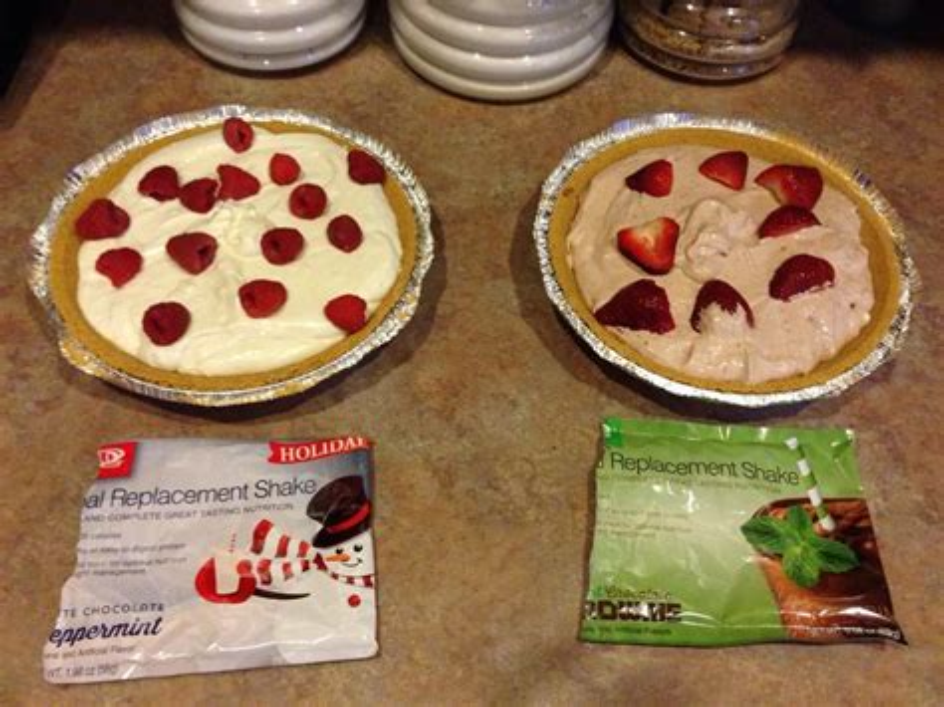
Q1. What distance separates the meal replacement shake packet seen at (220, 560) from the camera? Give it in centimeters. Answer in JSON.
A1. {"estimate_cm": 69.3}

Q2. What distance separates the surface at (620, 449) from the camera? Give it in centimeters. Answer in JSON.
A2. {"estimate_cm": 73.8}

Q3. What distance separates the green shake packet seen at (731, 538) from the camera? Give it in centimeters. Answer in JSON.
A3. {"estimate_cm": 70.6}

